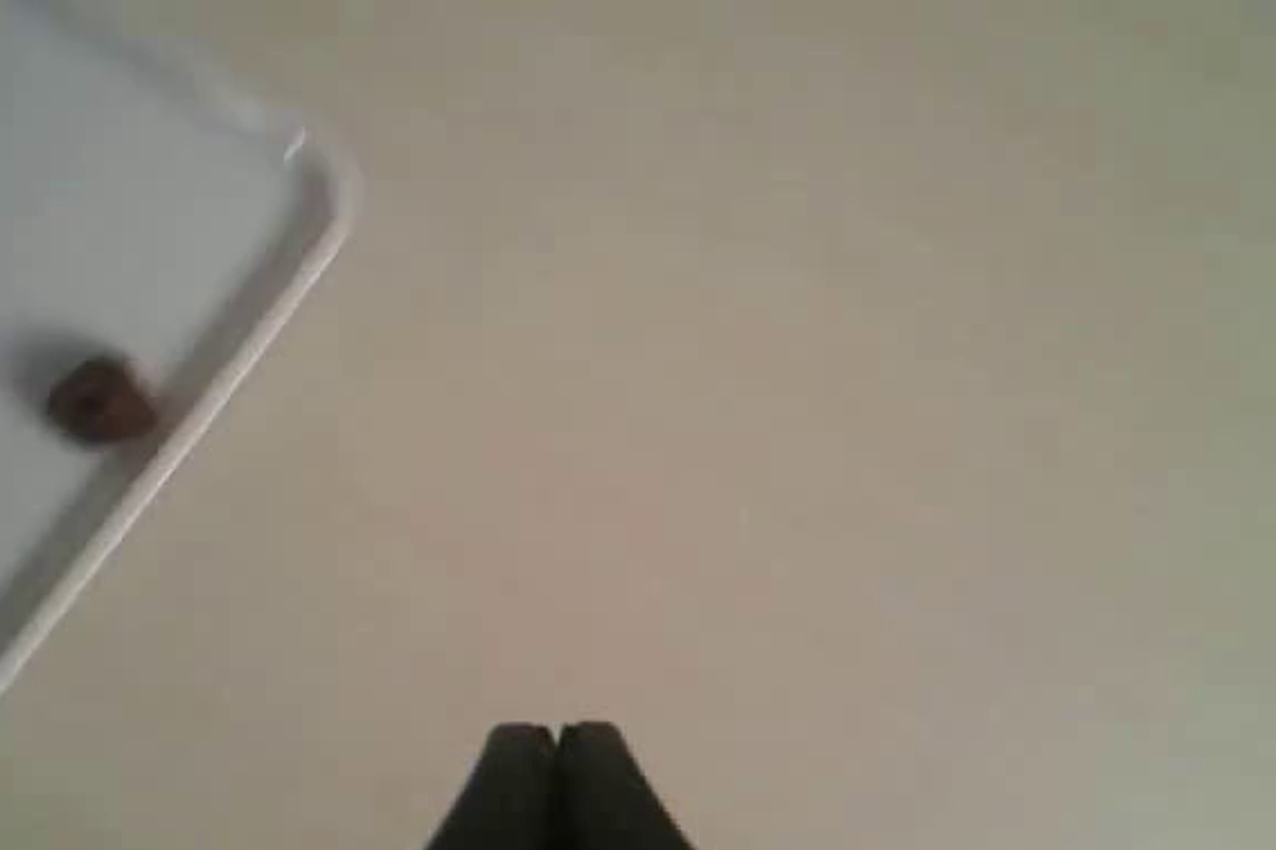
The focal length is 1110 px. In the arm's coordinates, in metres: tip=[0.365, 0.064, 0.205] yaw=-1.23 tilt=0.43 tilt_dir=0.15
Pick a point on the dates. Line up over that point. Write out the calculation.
Dates: pixel (100, 400)
Spot straight below the gripper: (473, 650)
Offset right in the picture ≈ -0.110 m
Offset up in the picture ≈ 0.072 m
Picture right, in the arm's axes = (cos(yaw), sin(yaw)) = (cos(-1.23), sin(-1.23)) = (0.334, -0.942)
Picture up, in the arm's axes = (-sin(yaw), cos(yaw)) = (0.942, 0.334)
Move = offset right · picture right + offset up · picture up = -0.110 · (0.334, -0.942) + 0.072 · (0.942, 0.334) = (0.031, 0.128) m
Target = tip + move = (0.365, 0.064) + (0.031, 0.128) = (0.396, 0.192) m
Distance to move = √(0.031² + 0.128²) = 0.132 m
Lined up to begin with (within 0.02 m)? 0.132 ≥ 0.02, so no
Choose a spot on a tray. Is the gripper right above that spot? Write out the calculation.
Tray: pixel (273, 280)
Spot straight below the gripper: (473, 650)
Offset right in the picture ≈ -0.065 m
Offset up in the picture ≈ 0.115 m
Picture right, in the arm's axes = (cos(yaw), sin(yaw)) = (cos(-1.23), sin(-1.23)) = (0.334, -0.942)
Picture up, in the arm's axes = (-sin(yaw), cos(yaw)) = (0.942, 0.334)
Move = offset right · picture right + offset up · picture up = -0.065 · (0.334, -0.942) + 0.115 · (0.942, 0.334) = (0.087, 0.100) m
Target = tip + move = (0.365, 0.064) + (0.087, 0.100) = (0.452, 0.164) m
Distance to move = √(0.087² + 0.100²) = 0.133 m
Lined up (within 0.02 m)? 0.133 ≥ 0.02, so no
